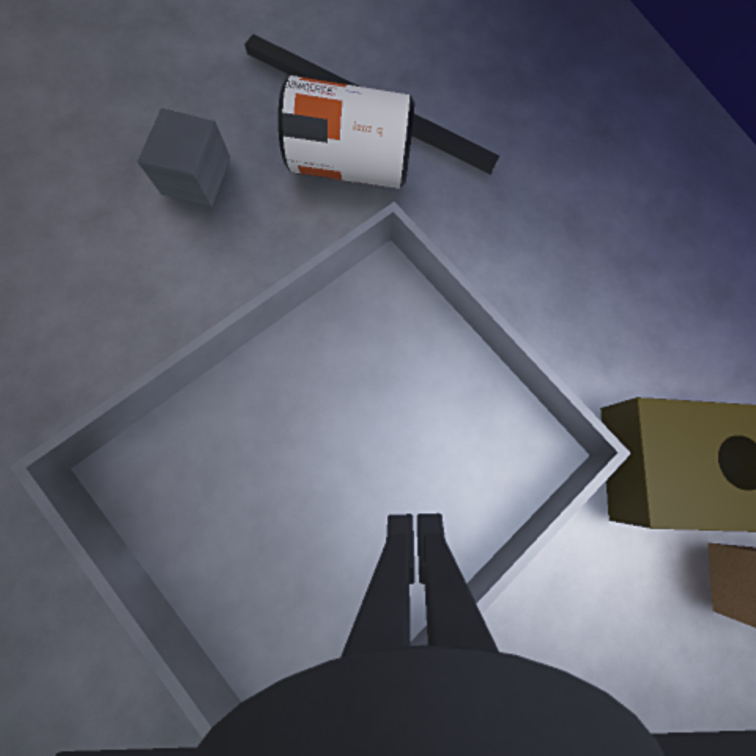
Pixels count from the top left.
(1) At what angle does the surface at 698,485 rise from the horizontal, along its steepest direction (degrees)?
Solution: 0
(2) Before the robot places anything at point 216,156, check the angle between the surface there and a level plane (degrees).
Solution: 90
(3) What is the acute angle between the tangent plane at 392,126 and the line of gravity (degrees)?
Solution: 63
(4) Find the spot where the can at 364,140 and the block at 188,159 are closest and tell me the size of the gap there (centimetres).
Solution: 5.9
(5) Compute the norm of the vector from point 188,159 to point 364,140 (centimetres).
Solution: 14.7
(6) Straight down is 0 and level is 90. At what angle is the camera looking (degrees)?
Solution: 14
